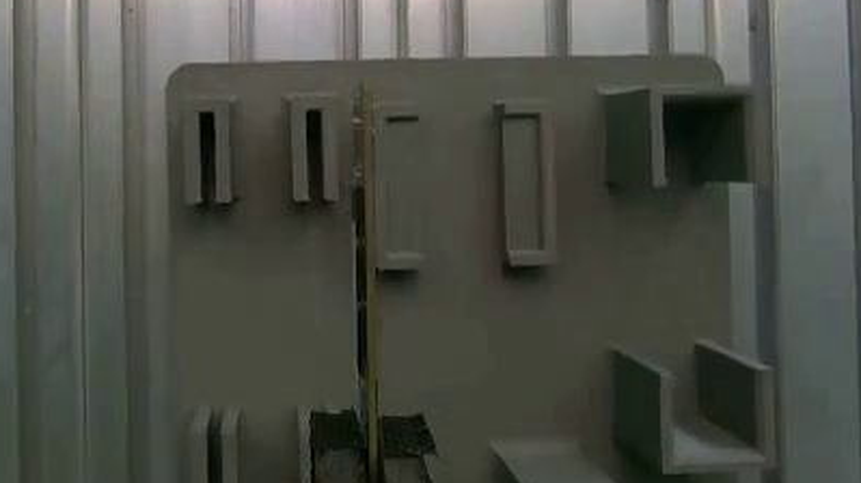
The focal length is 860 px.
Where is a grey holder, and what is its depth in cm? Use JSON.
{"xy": [730, 430], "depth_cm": 29.2}
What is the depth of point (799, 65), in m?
0.328
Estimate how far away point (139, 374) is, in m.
0.313
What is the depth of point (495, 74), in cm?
31.5
